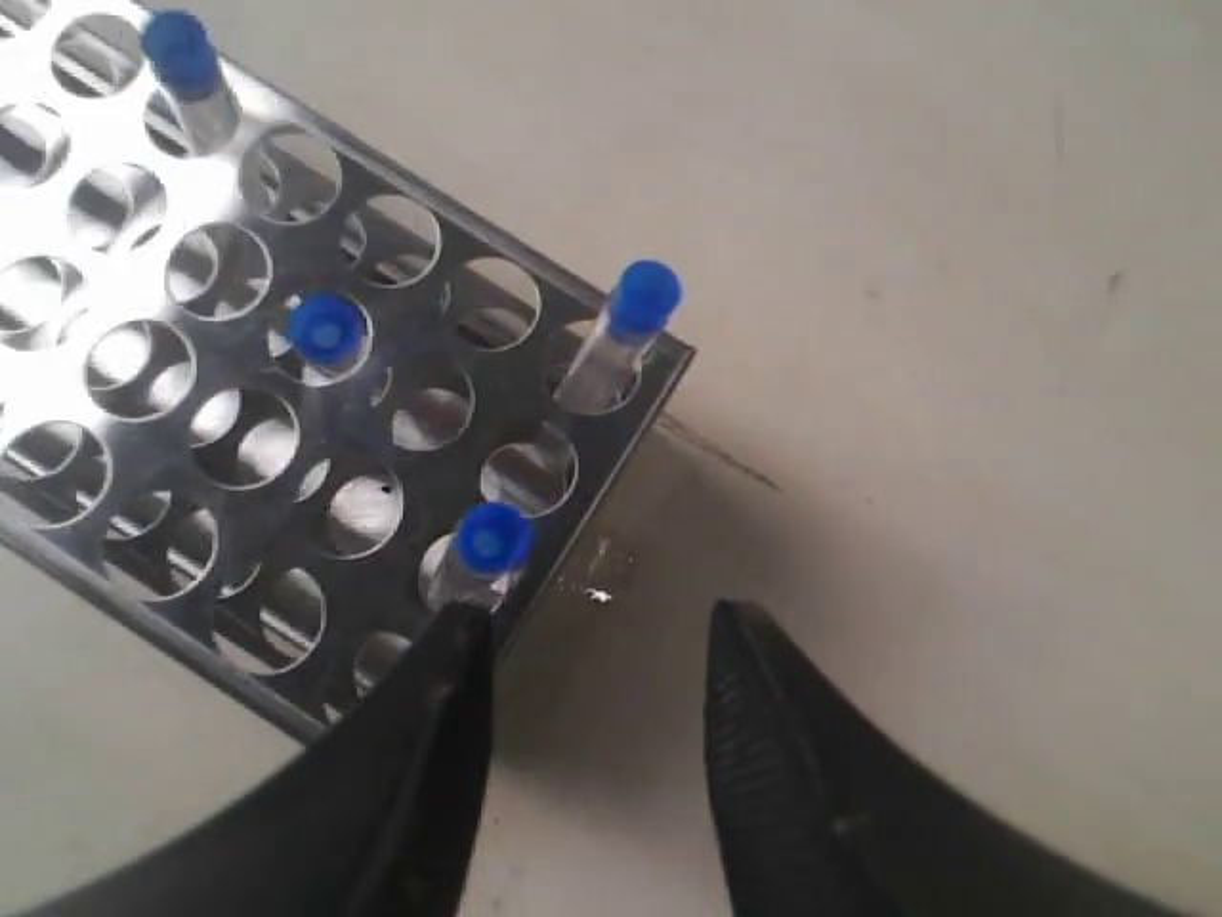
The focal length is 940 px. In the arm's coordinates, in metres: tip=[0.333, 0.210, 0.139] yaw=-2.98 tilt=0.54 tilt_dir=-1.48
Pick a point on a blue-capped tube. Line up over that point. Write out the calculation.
Blue-capped tube: pixel (600, 377)
Going straight down, the gripper lands at: (570, 627)
Gap right in the picture ≈ 0.003 m
Gap up in the picture ≈ 0.054 m
Picture right, in the arm's axes = (cos(yaw), sin(yaw)) = (cos(-2.98), sin(-2.98)) = (-0.987, -0.161)
Picture up, in the arm's axes = (-sin(yaw), cos(yaw)) = (0.161, -0.987)
Move = gap right × picture right + gap up × picture up = 0.003 × (-0.987, -0.161) + 0.054 × (0.161, -0.987) = (0.006, -0.054) m
New position = tip + move = (0.333, 0.210) + (0.006, -0.054) = (0.339, 0.156) m
Distance to move = √(0.006² + (-0.054)²) = 0.054 m
Lined up before moving (within 0.02 m)? 0.054 ≥ 0.02, so no
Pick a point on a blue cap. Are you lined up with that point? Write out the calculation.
Blue cap: pixel (493, 535)
Going straight down, the gripper lands at: (570, 627)
Gap right in the picture ≈ -0.016 m
Gap up in the picture ≈ 0.019 m
Picture right, in the arm's axes = (cos(yaw), sin(yaw)) = (cos(-2.98), sin(-2.98)) = (-0.987, -0.161)
Picture up, in the arm's axes = (-sin(yaw), cos(yaw)) = (0.161, -0.987)
Move = gap right × picture right + gap up × picture up = -0.016 × (-0.987, -0.161) + 0.019 × (0.161, -0.987) = (0.019, -0.016) m
New position = tip + move = (0.333, 0.210) + (0.019, -0.016) = (0.352, 0.194) m
Distance to move = √(0.019² + (-0.016)²) = 0.025 m
Lined up (within 0.02 m)? 0.025 ≥ 0.02, so no
